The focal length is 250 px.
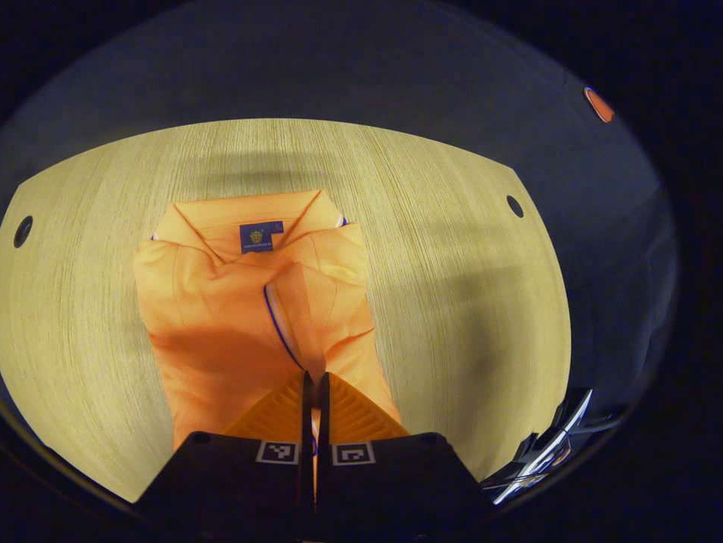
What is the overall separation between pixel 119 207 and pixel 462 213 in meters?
0.455

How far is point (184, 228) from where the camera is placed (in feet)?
0.579

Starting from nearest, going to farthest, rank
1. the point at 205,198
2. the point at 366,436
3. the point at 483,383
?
1. the point at 366,436
2. the point at 205,198
3. the point at 483,383

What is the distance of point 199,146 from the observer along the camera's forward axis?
22.1 cm

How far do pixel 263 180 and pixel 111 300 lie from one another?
218mm

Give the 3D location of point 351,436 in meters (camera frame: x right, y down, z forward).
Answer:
(0.000, 0.077, 0.078)

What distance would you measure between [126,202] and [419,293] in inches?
14.01

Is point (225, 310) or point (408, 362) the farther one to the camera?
point (408, 362)

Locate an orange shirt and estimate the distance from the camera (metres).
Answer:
(225, 317), 0.163 metres

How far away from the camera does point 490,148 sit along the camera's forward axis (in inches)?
16.06

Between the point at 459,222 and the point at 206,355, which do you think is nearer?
the point at 206,355

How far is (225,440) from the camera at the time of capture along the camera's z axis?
0.056 m

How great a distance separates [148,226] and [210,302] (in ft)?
0.413

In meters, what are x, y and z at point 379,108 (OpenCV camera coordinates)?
(0.042, -0.278, 0.286)

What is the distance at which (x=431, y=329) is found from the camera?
0.804ft

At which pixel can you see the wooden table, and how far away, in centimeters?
[436,302], 25.7 centimeters

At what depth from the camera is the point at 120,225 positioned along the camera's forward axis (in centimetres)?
15.5

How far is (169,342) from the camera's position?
14.2 cm

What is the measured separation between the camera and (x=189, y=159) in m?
0.210
